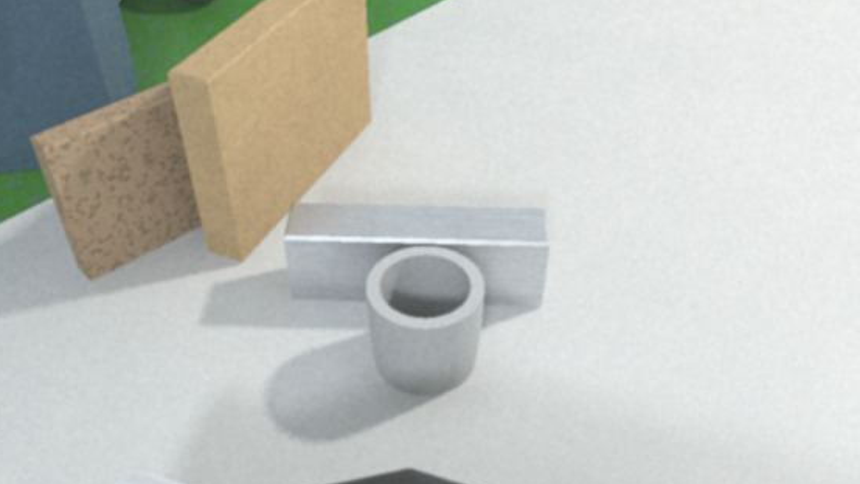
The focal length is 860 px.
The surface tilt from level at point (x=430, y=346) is 89 deg.
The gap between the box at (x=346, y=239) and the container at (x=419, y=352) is 0.2 in.
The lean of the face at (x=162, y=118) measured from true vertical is 0 deg.
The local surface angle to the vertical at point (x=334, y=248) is 1 deg.
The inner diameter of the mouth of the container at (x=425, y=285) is 1.0 in.
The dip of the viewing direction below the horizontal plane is 41 deg.
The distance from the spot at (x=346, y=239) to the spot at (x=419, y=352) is 1.9 in.
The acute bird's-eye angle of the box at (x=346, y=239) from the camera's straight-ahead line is 88 deg.
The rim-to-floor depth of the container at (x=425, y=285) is 1.0 in.
